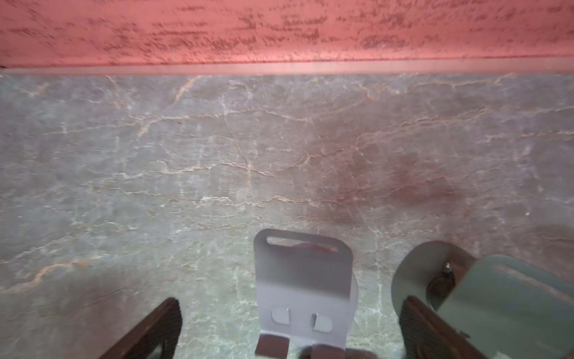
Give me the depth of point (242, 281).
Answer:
23.0cm or so.
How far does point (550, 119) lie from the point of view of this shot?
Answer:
It's roughly 22.3cm from the lens.
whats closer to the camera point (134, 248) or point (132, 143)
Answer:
I'd say point (134, 248).
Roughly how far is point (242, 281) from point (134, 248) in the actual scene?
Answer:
Roughly 13.6cm in a straight line.
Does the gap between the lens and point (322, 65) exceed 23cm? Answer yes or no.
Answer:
Yes.
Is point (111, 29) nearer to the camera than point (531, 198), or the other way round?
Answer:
It looks like point (531, 198) is nearer.
